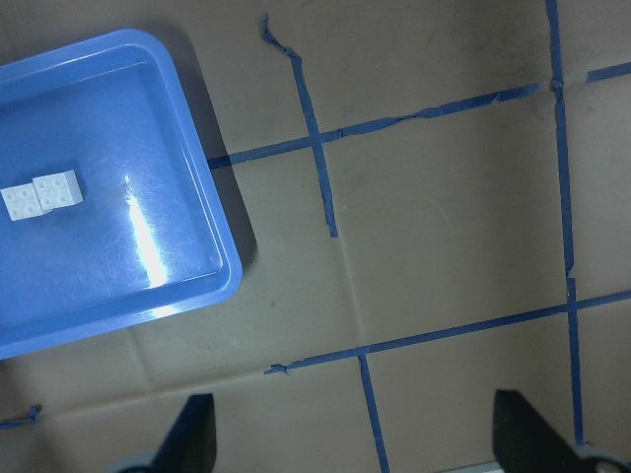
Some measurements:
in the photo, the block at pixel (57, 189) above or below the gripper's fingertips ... above
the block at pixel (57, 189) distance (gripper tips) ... 39 cm
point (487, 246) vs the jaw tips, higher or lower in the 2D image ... higher
